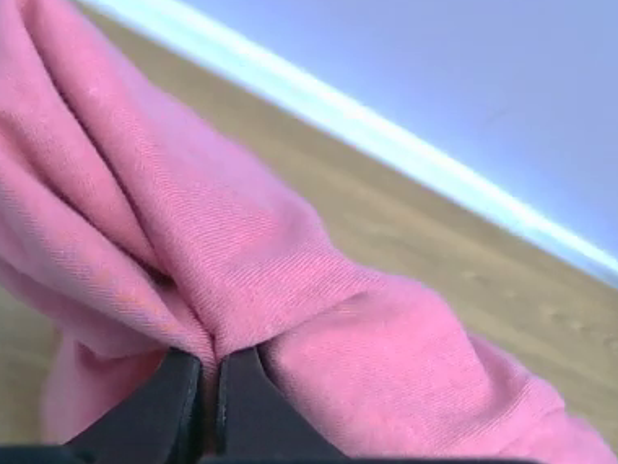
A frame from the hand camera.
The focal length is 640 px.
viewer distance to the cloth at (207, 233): 0.127 meters
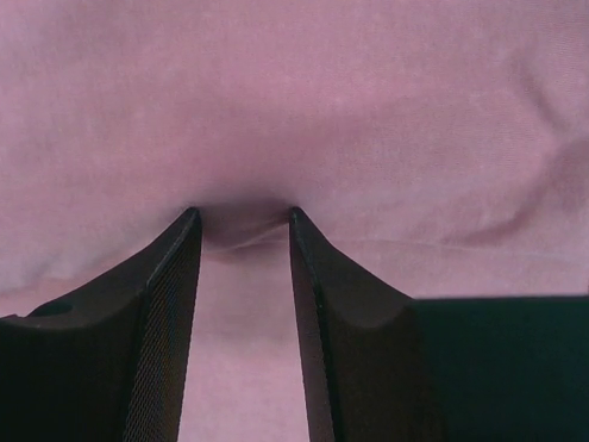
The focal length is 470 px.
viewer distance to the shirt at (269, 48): 0.145 meters
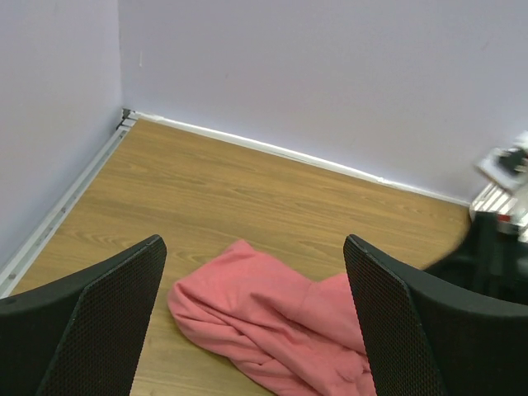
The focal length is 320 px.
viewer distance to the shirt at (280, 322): 0.390 meters
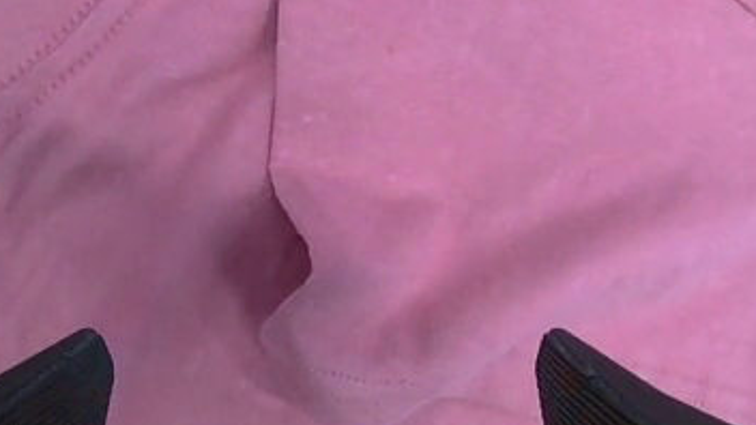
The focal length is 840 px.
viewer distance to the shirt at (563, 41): 0.230 meters
